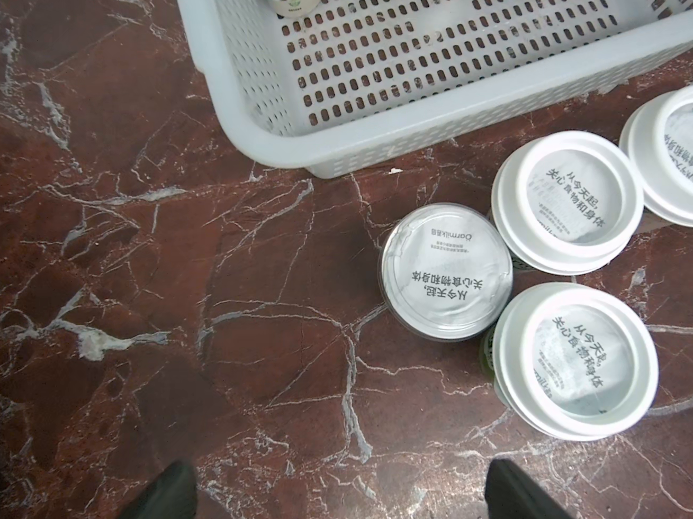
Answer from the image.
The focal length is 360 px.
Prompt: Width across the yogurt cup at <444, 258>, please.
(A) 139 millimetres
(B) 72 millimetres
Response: (B)

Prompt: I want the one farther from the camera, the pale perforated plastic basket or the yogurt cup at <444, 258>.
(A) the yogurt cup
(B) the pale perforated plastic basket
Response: (B)

